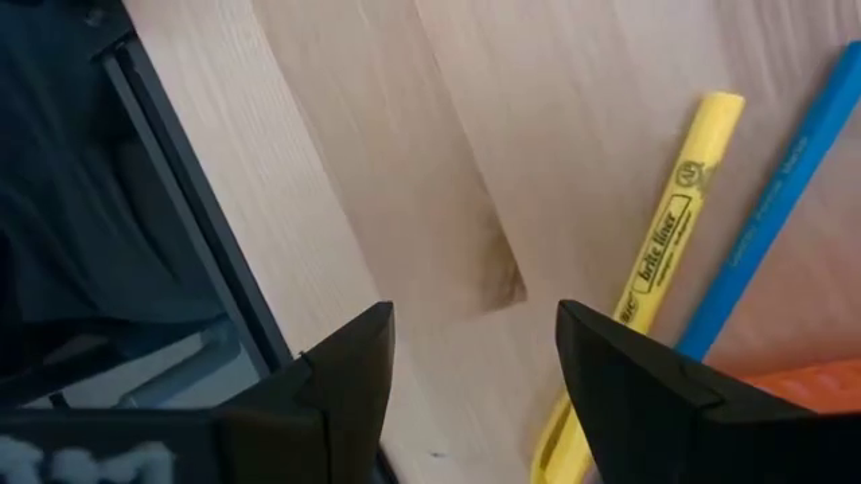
Lateral offset, tool tip to the blue pen near x=767, y=230 (millimetres)? Answer: Right: 75 millimeters
Distance, please: fingertips to the yellow stick near x=658, y=281. Use millimetres. Answer: 51 millimeters
I need the approach-axis distance from the fingertips to the blue pen near x=767, y=230. Use millimetres. Answer: 8 millimeters
image from the wrist: is it up or down to get on the blue pen near x=767, y=230 Answer: Up
